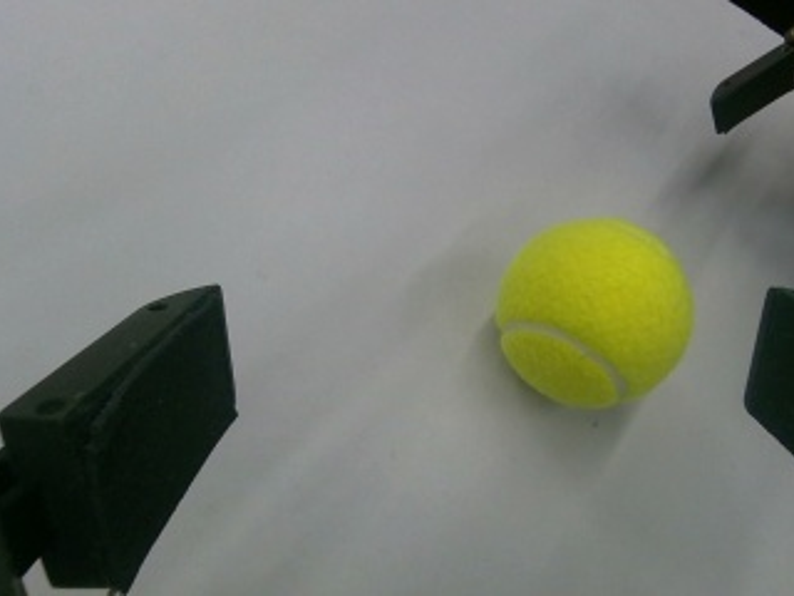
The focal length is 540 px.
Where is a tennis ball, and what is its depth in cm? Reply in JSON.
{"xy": [594, 316], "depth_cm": 15.9}
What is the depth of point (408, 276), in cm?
21.6
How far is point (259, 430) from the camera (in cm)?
17.5
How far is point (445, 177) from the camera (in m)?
0.245
